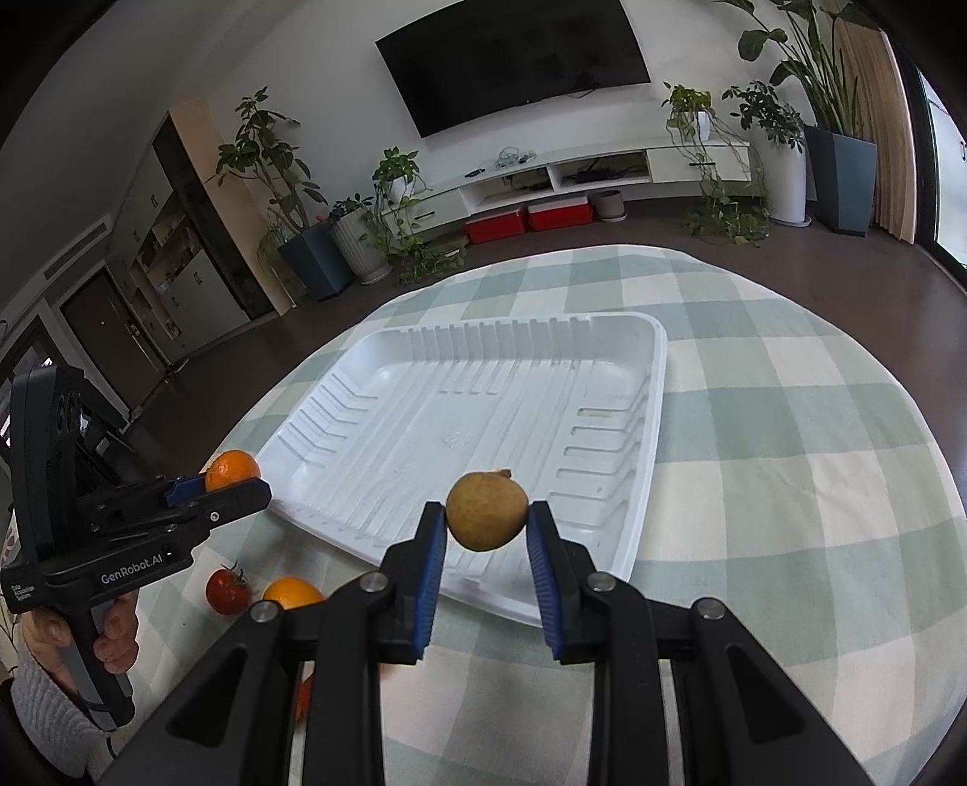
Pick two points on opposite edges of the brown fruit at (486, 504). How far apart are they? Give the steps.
Physical span ≈ 2.5 cm
Edge pixels: (484, 472), (490, 550)
Apparent span = sqrt((490 - 484)^2 + (550 - 472)^2) = 78 px
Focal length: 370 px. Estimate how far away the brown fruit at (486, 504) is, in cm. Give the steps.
Depth = focal length * physical span / apparent span = 370 * 2.5 / 78 = 11.9 cm
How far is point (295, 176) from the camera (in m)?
1.912
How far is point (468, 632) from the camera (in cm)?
14.8
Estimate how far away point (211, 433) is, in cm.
173.9
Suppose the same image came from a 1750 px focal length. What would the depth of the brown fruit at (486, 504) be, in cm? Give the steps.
Depth = focal length * physical span / apparent span = 1750 * 2.5 / 78 = 56.1 cm
